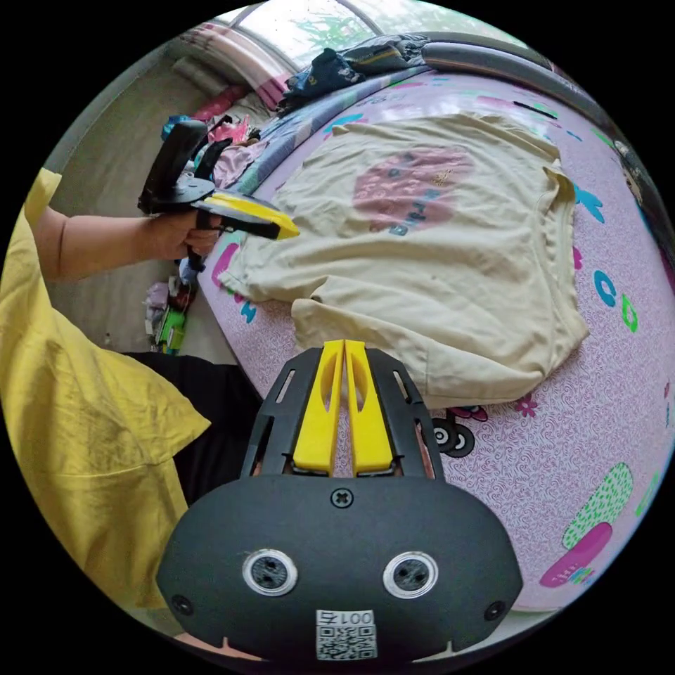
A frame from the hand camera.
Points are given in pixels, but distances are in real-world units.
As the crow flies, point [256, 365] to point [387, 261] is 27.6 centimeters.
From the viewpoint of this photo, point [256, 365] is 34.0 centimeters away.
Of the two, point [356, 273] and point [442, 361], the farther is point [356, 273].
